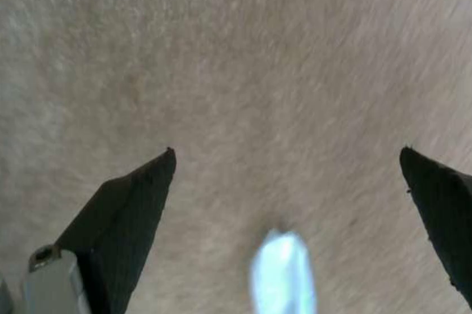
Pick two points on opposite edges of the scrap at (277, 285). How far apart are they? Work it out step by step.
True size ≈ 6.7 cm
Endpoints: (250, 288), (314, 283)
Apparent size = √((314 − 250)² + (288 − 283)²) = 64 px
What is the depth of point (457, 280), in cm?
9.1
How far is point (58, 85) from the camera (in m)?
0.246
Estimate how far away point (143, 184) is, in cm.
9.4
